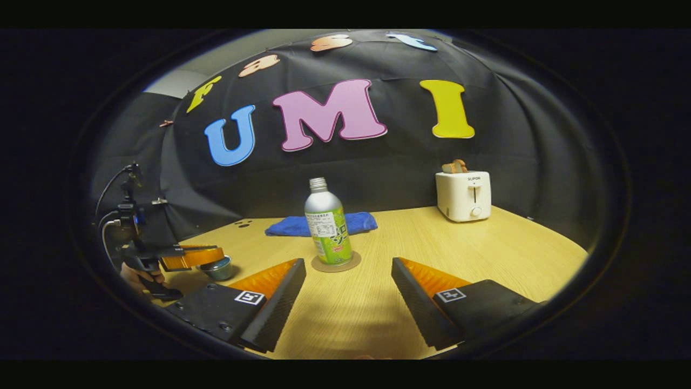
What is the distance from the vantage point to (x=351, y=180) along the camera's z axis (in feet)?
2.00

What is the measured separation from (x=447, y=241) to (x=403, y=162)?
1.109 feet

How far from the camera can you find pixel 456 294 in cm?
7.1

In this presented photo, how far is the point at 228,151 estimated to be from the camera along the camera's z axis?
2.020 ft

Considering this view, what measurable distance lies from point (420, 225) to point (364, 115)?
422 mm

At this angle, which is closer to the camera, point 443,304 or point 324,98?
point 443,304

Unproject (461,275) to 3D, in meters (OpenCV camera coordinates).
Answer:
(0.194, 0.118, 0.221)

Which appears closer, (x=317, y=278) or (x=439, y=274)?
(x=439, y=274)

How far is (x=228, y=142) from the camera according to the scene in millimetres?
601

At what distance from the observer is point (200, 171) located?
664mm

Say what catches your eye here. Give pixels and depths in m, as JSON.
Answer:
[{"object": "white toaster", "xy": [464, 195], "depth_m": 0.381}, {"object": "teacup", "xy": [217, 269], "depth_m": 0.269}, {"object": "round coaster", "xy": [337, 269], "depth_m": 0.318}]

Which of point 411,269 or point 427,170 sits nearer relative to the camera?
point 411,269

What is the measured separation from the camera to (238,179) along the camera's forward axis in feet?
2.21

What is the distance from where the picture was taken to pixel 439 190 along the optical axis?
0.51 meters

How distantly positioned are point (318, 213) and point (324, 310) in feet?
0.57

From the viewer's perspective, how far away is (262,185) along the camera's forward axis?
67.0 cm

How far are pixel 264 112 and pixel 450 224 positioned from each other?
0.76 metres

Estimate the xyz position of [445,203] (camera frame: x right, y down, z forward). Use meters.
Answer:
(0.308, -0.027, 0.459)
